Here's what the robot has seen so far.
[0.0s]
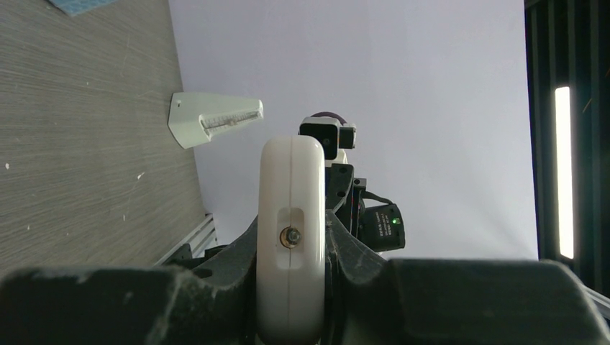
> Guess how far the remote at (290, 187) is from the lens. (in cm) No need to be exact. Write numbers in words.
eight centimetres
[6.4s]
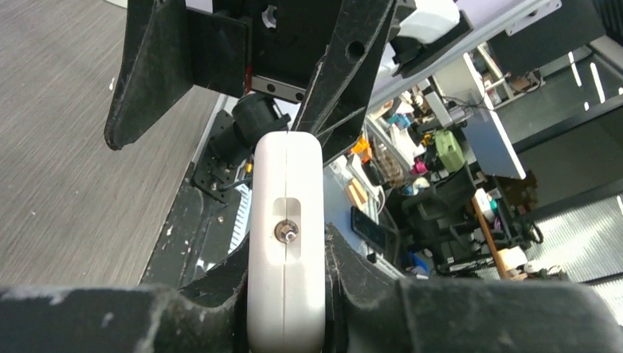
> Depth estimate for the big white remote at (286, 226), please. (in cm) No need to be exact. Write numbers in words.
seven centimetres
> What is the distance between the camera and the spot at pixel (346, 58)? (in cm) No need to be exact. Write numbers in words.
sixteen centimetres
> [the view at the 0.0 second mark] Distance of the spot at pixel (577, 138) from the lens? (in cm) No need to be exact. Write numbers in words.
two hundred four centimetres
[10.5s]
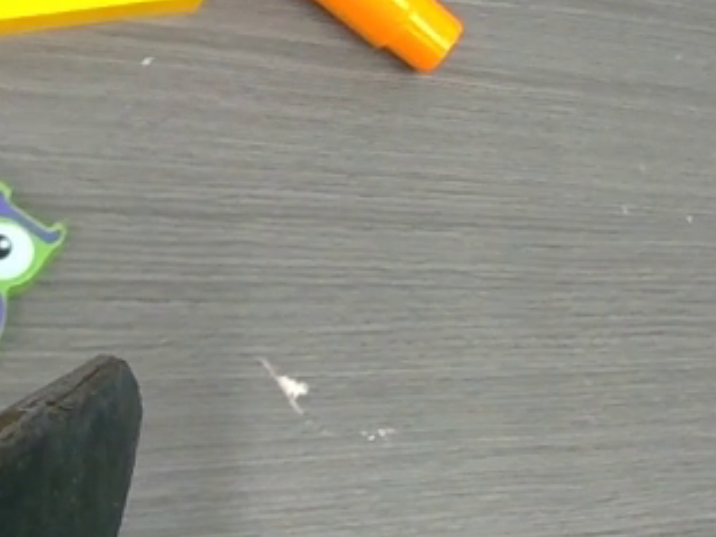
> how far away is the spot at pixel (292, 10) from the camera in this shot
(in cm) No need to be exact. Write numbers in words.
thirty-nine centimetres
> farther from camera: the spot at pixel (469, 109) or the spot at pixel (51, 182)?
the spot at pixel (469, 109)
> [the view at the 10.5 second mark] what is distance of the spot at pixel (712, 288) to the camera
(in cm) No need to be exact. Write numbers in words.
forty-three centimetres
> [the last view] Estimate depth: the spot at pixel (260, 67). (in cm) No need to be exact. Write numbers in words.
thirty-eight centimetres
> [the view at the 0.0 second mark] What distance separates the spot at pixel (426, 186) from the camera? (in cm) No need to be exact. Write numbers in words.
eighty-eight centimetres
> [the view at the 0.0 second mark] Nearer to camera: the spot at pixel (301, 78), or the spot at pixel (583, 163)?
the spot at pixel (301, 78)
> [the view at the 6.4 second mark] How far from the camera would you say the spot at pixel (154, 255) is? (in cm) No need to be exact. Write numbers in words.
forty-two centimetres
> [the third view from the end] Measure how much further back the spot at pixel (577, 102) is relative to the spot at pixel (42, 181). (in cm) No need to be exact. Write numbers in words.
one hundred sixty-eight centimetres
